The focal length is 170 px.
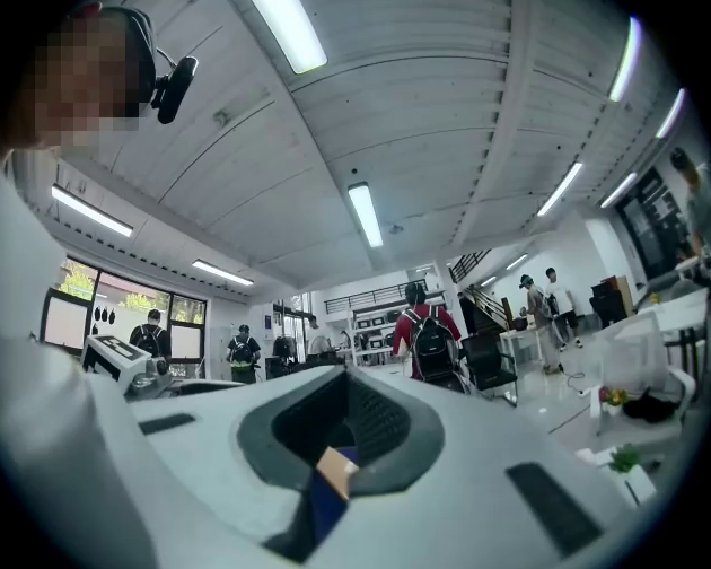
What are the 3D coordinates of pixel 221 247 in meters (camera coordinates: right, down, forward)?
(-2.076, -0.581, 2.208)

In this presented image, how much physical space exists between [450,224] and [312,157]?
8.666 ft

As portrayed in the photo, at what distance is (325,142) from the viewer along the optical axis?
1286 millimetres

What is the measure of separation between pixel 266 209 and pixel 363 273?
99.35 inches

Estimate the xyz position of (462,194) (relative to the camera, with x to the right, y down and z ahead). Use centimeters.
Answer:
(157.7, -131.9, 213.2)

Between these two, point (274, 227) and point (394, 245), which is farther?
point (394, 245)

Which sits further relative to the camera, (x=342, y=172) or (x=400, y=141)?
(x=342, y=172)

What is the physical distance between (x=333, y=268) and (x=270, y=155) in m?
2.629

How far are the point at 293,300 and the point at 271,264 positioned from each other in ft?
6.659

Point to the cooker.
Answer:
(331,478)

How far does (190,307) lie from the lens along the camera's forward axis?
3056mm

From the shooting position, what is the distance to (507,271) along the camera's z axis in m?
4.178

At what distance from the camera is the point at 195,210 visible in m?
1.522

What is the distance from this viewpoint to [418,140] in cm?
136.0

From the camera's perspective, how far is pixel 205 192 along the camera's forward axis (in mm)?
1366

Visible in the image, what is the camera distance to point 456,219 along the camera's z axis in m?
2.702

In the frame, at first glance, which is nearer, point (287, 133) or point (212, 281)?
point (287, 133)

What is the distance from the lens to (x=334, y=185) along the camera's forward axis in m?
1.556
